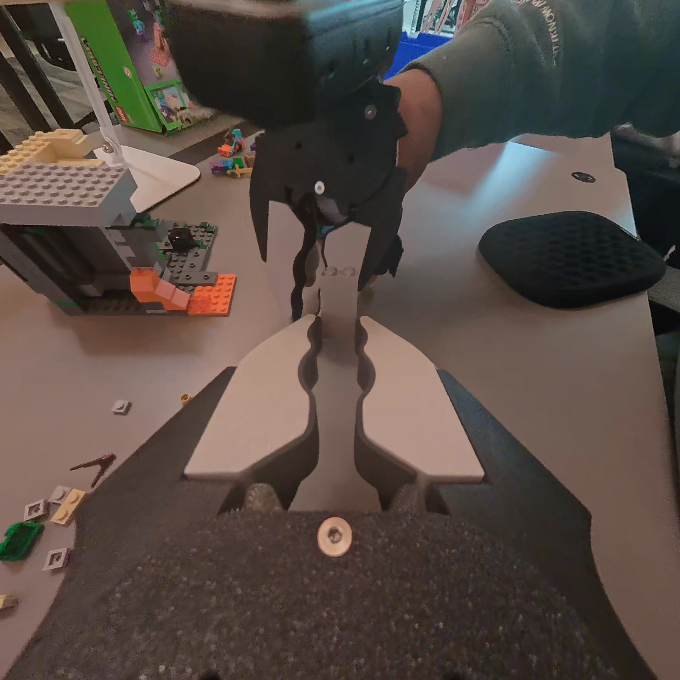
Find the depth of the spot at pixel (475, 481).
=> Approximately 6.3 centimeters.
The spot at pixel (29, 106) closer than the spot at pixel (557, 281)? (yes/no)
=> No
Say the depth of the spot at pixel (38, 136).
=> Around 20.9 centimeters.
Could you estimate how far the spot at pixel (31, 277) is from the camera?
=> 20.2 centimeters or so.
Estimate, in the real 3D scene, the distance from the spot at pixel (146, 90) to the spot at pixel (29, 106).
=> The distance is about 158.8 centimeters.
Camera-to-spot at pixel (578, 311) range?
=> 27.5 centimeters, roughly.
Say the depth of the spot at pixel (146, 90).
=> Around 39.8 centimeters.
How far does the spot at pixel (31, 277) sit from the spot at pixel (475, 481)?
=> I get 29.4 centimeters.
